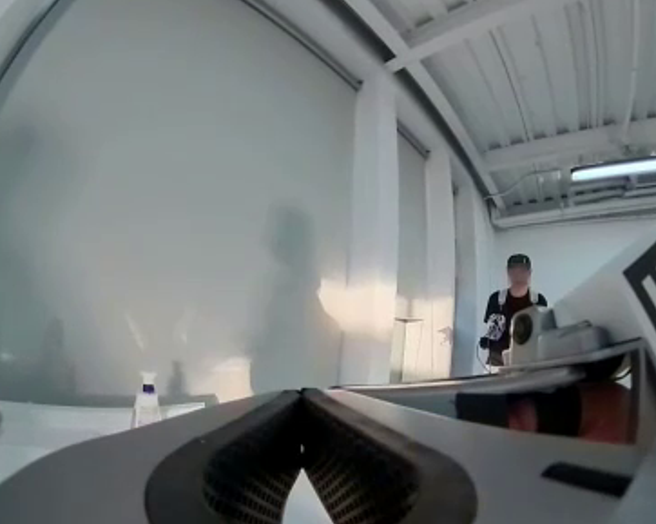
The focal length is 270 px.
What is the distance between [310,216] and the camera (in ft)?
3.805

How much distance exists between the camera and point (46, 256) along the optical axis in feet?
1.506

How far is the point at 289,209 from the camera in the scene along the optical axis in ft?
3.521

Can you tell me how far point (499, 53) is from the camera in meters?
1.427

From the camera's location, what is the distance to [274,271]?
0.992 metres

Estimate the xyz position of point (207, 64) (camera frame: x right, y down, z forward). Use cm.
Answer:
(-42.8, -73.8, 82.4)

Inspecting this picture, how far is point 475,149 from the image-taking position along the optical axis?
226.4 cm

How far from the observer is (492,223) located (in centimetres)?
325.1

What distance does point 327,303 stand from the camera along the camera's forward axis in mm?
1198

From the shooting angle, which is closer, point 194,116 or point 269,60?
point 194,116

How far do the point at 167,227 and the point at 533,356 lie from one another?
82.9 centimetres

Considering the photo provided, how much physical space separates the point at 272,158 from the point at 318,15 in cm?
86.0

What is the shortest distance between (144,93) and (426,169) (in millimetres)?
2063

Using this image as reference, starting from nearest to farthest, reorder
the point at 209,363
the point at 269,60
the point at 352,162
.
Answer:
the point at 209,363, the point at 269,60, the point at 352,162

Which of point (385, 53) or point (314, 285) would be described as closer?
point (314, 285)

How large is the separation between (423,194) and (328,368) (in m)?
1.557

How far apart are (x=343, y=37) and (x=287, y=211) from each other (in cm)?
105.1

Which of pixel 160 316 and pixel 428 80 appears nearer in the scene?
pixel 160 316

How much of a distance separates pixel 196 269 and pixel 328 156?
33.67 inches

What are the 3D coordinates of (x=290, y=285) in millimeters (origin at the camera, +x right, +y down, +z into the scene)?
(-143, 92, 1046)

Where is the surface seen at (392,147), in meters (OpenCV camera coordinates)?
(0.368, -0.641, 1.472)

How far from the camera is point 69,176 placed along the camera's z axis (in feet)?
1.658

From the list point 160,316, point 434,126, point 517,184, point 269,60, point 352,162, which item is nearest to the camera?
point 160,316
